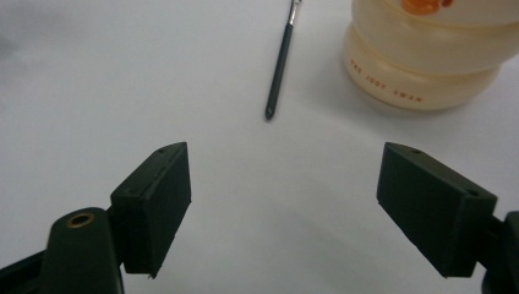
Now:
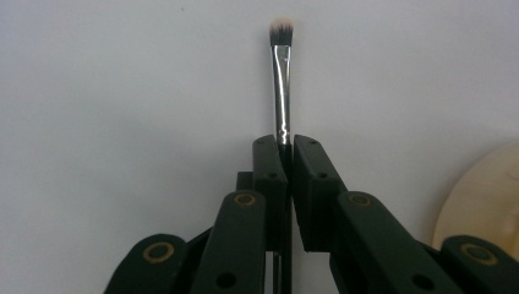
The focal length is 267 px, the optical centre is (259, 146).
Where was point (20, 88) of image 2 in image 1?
[160, 18]
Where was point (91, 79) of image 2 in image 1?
[191, 14]
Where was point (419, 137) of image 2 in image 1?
[341, 25]
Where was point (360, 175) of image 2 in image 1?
[312, 38]
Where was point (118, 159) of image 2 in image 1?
[198, 37]
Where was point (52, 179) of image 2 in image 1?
[167, 45]
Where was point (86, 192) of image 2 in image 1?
[182, 48]
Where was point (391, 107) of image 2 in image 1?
[327, 16]
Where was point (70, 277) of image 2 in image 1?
[167, 77]
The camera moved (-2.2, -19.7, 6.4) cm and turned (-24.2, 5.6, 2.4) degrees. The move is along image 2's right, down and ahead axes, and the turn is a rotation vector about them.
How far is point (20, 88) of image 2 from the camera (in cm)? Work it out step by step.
Same point in image 1: (160, 18)
Lens distortion: small
Corrected for the turn = (160, 18) rotated by (24.2, -5.6, -2.4) degrees = (69, -177)
Parallax in y = -177 − 88 = -265 px
Pixels from centre = -177 − 146 = -323 px
Depth = (focal length × move down − pixels from centre × move ahead) ÷ parallax = (267 × (-19.7) − (-323) × 6.4) ÷ (-265) = (-5259.9 − (-2067.2)) ÷ (-265) = -3192.7 ÷ (-265) = 12.0 cm
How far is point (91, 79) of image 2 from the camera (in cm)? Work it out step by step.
Same point in image 1: (191, 14)
Lens distortion: small
Corrected for the turn = (191, 14) rotated by (24.2, -5.6, -2.4) degrees = (116, -184)
Parallax in y = -184 − 79 = -263 px
Pixels from centre = -184 − 146 = -330 px
Depth = (focal length × move down − pixels from centre × move ahead) ÷ parallax = (267 × (-19.7) − (-330) × 6.4) ÷ (-263) = (-5259.9 − (-2112)) ÷ (-263) = -3147.9 ÷ (-263) = 12.0 cm
